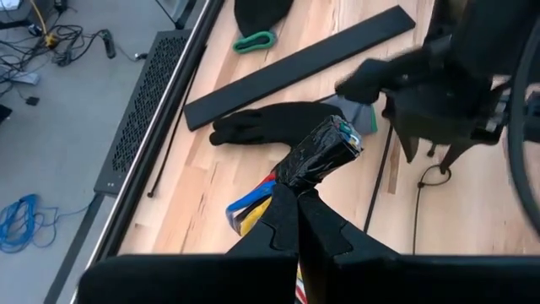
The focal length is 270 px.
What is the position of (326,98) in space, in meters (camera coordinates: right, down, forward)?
(0.084, -0.086, 0.420)

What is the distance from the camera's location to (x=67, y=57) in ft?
6.717

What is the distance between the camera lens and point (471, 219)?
317 millimetres

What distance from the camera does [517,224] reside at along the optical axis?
1.000 ft

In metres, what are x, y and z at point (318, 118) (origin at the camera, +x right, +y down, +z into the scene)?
(0.067, -0.052, 0.395)

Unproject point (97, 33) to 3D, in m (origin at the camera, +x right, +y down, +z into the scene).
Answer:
(-1.354, -0.938, 2.092)

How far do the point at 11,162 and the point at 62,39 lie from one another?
1.060 metres

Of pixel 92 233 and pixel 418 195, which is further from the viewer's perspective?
pixel 92 233

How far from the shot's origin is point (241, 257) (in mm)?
35

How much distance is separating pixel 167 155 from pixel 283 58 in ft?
0.824

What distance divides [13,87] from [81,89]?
66.1 centimetres

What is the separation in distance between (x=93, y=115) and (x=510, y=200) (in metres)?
2.064

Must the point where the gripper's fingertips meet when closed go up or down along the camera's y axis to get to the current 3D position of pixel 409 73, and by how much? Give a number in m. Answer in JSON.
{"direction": "up", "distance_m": 0.084}

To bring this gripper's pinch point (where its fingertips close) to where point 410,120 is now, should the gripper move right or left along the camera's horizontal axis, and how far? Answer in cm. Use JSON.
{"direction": "right", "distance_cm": 10.0}

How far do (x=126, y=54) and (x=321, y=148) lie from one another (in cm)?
221.6

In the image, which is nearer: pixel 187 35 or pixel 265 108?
pixel 265 108

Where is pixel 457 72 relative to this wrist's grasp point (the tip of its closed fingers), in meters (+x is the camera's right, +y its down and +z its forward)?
(0.128, -0.080, 0.092)

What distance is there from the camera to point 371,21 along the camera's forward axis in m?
0.447

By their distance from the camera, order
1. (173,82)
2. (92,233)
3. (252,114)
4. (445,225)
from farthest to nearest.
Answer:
(92,233), (173,82), (252,114), (445,225)

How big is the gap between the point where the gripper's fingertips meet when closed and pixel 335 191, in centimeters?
26.6

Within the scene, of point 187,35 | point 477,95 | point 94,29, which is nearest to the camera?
point 477,95

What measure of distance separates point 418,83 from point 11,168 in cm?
234.0

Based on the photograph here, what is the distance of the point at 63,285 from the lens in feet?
4.370

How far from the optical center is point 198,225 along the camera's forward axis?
0.387 meters

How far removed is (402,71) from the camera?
0.220 meters

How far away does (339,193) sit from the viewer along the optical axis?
0.361m

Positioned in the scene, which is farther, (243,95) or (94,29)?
(94,29)
